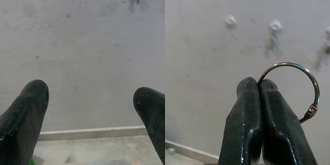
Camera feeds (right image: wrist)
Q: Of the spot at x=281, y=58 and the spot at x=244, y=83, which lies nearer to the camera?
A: spot at x=244, y=83
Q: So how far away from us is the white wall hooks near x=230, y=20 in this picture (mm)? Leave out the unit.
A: 670
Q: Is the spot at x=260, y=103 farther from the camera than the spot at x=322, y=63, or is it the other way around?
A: spot at x=322, y=63
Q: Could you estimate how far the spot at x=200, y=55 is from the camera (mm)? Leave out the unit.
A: 800
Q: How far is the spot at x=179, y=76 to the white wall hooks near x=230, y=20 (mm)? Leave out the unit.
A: 467
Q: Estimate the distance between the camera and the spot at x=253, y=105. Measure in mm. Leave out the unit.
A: 66
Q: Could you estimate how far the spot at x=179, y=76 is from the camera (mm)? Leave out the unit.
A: 857
